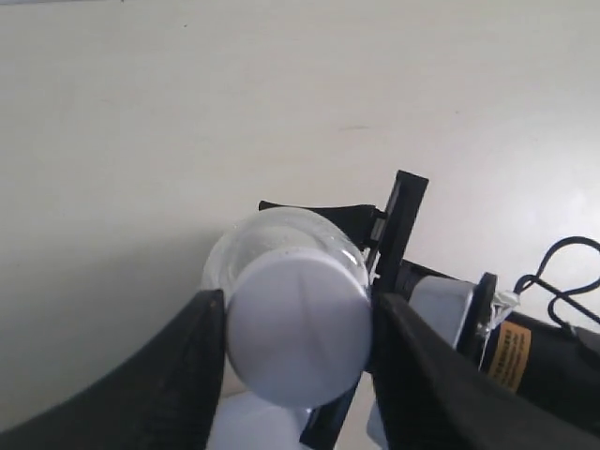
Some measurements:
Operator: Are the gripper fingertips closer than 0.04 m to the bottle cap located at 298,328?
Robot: Yes
